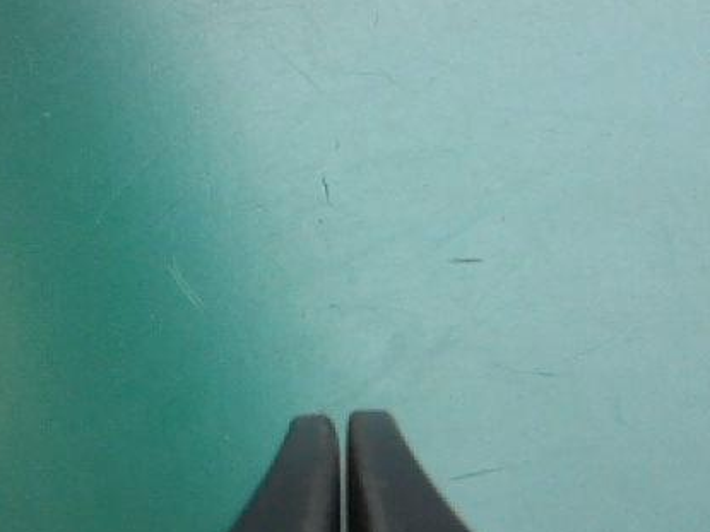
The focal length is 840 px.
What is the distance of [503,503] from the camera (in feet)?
0.744

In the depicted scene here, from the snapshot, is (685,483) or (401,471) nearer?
(401,471)

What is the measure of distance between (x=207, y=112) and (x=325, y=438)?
19.9cm

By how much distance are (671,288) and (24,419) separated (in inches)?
7.52

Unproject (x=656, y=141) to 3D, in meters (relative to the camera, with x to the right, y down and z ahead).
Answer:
(0.094, -0.039, 0.269)

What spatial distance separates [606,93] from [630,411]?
0.346 ft

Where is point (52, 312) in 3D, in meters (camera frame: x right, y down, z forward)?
(-0.093, 0.014, 0.258)

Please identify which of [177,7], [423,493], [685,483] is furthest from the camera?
[177,7]

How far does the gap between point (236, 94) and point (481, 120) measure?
83 millimetres

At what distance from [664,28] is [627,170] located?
0.058 metres

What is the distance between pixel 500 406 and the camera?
23.7 cm

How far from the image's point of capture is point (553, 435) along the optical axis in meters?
0.233

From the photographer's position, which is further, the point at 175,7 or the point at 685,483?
the point at 175,7

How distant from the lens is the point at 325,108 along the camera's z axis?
283 millimetres

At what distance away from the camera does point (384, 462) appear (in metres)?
0.100

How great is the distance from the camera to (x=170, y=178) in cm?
27.6

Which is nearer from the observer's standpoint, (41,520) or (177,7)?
(41,520)

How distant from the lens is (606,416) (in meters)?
0.234

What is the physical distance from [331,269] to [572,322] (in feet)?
0.238

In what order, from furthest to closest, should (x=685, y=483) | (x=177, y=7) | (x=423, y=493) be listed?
(x=177, y=7) → (x=685, y=483) → (x=423, y=493)

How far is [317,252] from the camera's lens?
0.261 m

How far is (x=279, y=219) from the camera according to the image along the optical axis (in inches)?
10.49

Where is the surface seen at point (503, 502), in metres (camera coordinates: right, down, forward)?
(0.039, 0.063, 0.227)
